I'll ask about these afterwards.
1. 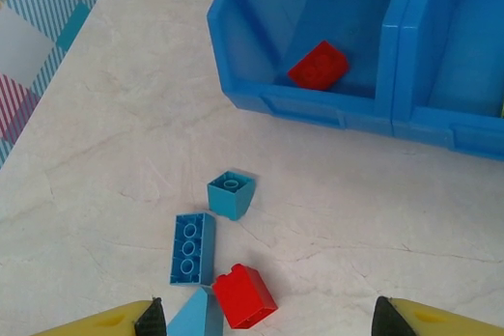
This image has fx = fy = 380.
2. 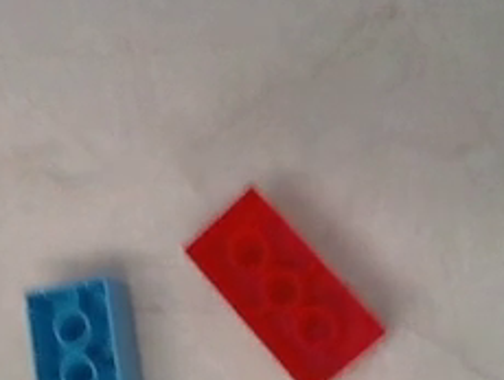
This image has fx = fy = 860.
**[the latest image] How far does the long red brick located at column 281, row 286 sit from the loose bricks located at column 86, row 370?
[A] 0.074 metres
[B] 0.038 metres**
A

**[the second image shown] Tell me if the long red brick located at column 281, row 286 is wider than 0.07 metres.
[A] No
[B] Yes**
A

